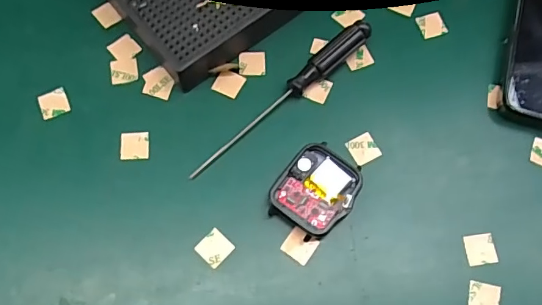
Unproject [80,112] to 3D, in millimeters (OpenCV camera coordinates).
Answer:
(-108, -23, 274)

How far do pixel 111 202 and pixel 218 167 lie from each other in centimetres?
6.0

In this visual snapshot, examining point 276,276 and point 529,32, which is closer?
point 276,276

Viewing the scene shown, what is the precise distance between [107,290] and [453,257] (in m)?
0.177

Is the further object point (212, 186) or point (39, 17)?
point (39, 17)

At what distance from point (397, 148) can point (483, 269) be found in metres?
0.077

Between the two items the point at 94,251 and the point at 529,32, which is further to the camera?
the point at 529,32

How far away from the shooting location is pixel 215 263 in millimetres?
246

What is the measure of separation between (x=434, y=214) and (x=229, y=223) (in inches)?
4.32

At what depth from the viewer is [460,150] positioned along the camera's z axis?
0.269m

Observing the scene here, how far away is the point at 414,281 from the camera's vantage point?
246 millimetres

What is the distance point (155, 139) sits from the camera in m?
0.268

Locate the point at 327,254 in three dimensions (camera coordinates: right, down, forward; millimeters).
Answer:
(29, 52, 248)

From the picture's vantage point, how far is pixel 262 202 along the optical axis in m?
0.255

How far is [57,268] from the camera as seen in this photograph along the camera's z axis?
245 millimetres

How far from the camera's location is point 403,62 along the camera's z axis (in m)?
0.287

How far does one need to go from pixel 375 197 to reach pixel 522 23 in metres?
0.136

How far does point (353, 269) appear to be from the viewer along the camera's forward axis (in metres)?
0.246

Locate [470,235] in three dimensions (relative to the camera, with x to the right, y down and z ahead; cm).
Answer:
(10.5, 4.4, 25.2)

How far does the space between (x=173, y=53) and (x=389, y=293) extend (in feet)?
0.572

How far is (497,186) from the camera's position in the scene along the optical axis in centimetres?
26.3
